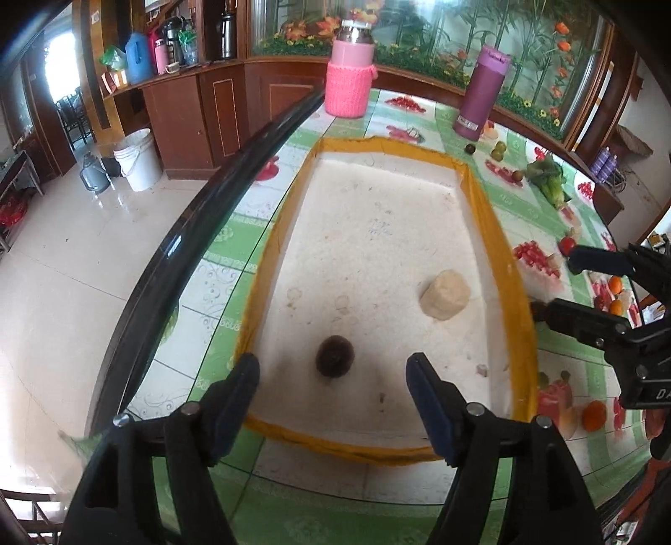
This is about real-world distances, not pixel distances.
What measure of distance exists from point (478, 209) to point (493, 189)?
5.53 inches

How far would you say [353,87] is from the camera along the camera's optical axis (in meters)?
0.323

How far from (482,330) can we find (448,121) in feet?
1.664

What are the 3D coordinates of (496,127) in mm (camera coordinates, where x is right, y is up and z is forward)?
(397, 389, 434)

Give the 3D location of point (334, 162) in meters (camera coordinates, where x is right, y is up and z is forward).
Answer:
(0.003, 0.151, 0.282)

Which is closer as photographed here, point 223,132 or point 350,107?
point 350,107

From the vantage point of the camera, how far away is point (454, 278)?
177mm

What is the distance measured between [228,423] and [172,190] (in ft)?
5.665

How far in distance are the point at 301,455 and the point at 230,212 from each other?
0.718 ft

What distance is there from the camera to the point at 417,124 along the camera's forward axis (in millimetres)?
405

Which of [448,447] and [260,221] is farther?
[260,221]

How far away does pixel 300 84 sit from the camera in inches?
37.83

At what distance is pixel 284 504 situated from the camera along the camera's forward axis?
0.113 m

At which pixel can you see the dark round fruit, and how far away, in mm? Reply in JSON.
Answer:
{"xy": [334, 355], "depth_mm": 151}

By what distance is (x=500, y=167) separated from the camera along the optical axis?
36.8 centimetres

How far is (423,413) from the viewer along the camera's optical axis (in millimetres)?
87

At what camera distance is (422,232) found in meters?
0.240

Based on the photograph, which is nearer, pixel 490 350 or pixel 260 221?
pixel 490 350

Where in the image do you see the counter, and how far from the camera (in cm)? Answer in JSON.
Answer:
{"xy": [227, 252], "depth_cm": 20.9}

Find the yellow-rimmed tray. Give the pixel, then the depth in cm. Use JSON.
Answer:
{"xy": [499, 268], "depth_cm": 19.4}
